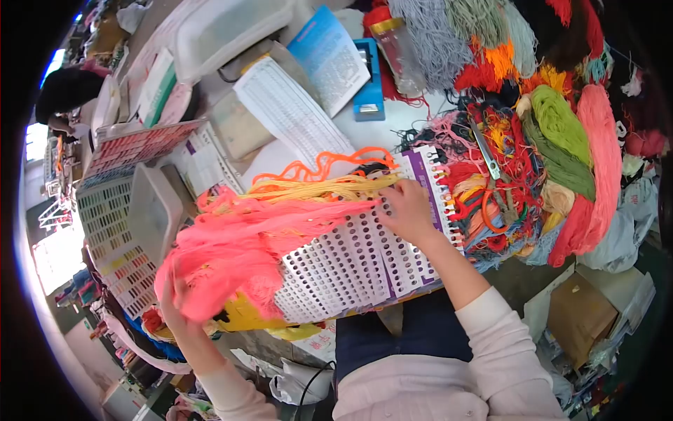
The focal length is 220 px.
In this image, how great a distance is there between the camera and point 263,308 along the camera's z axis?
52.3 cm

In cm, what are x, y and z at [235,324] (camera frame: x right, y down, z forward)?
(-41.0, 43.1, 61.5)

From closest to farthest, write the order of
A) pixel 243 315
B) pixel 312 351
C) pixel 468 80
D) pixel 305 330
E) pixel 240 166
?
1. pixel 468 80
2. pixel 240 166
3. pixel 243 315
4. pixel 305 330
5. pixel 312 351

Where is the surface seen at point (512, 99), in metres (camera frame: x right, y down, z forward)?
(0.324, -0.212, 0.296)

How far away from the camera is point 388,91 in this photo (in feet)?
1.213

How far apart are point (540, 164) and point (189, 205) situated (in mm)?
826

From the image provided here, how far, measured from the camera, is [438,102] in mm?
363

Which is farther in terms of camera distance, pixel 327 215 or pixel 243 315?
pixel 243 315

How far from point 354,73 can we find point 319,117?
11.4 centimetres

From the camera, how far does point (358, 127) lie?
0.396 meters

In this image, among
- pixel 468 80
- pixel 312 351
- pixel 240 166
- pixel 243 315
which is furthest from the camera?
pixel 312 351

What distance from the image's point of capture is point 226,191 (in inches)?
17.82

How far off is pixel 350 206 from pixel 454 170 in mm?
205

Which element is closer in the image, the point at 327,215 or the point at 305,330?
the point at 327,215

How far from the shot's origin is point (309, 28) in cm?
31.4

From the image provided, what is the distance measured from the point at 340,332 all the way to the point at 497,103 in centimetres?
71.5

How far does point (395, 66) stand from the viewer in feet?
1.069

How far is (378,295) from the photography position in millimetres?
402

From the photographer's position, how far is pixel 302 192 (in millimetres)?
435

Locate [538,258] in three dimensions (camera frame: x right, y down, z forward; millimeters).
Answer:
(469, 130, 367)

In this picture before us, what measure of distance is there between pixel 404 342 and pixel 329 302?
200 mm

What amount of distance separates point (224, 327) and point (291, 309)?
0.405 m

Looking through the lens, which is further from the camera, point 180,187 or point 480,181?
point 180,187
